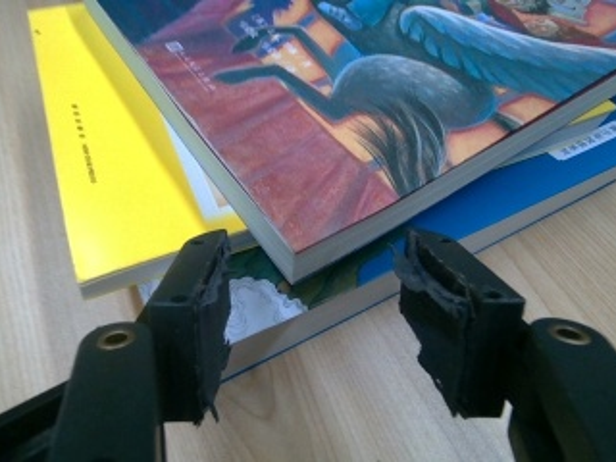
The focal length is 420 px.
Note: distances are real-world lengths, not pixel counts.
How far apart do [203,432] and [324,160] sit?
0.103 m

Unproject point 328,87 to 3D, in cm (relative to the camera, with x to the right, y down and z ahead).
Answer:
(0.7, -4.8, 14.1)

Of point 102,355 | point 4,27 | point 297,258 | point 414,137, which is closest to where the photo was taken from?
point 102,355

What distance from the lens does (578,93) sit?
0.497 feet

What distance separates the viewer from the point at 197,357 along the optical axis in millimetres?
70

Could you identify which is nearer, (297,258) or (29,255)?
(297,258)

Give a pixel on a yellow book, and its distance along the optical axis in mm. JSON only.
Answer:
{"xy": [106, 145], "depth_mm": 142}

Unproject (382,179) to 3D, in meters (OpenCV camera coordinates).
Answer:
(0.021, -0.015, 0.123)

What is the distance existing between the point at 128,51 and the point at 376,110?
0.094 m

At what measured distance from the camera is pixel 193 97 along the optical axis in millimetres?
134

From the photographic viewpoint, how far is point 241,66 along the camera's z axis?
0.469 ft

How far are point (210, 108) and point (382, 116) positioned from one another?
5.5 cm

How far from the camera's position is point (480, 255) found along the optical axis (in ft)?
0.648

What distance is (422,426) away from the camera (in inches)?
6.11

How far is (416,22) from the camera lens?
165 millimetres

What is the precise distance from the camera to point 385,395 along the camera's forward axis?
0.159 m

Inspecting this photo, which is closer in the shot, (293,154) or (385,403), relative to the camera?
(293,154)

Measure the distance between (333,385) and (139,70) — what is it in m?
0.138

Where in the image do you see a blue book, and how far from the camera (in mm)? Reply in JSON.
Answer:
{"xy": [493, 199], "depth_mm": 169}
